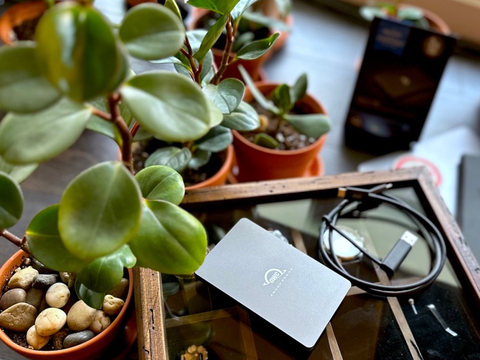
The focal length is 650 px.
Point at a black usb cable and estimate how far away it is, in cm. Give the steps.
Location: (396, 252)
Endpoints: (328, 213), (440, 270)
Size in the image = √((440 - 328)² + (270 - 213)²) = 126 px
Physical size ≈ 11.4 cm
Distance = focal length × physical size / size in the image = 650 × 11.4 / 126 = 58.8 cm
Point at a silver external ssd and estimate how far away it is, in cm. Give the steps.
Location: (274, 281)
Endpoints: (216, 246), (331, 315)
Size in the image = √((331 - 216)² + (315 - 246)²) = 134 px
Physical size ≈ 10.8 cm
Distance = focal length × physical size / size in the image = 650 × 10.8 / 134 = 52.4 cm
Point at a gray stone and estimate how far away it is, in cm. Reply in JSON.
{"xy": [17, 317], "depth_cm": 52.1}
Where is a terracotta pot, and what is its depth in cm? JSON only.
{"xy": [58, 355], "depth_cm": 51.0}
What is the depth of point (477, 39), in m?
0.998
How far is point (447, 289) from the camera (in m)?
0.571
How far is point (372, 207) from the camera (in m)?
0.615
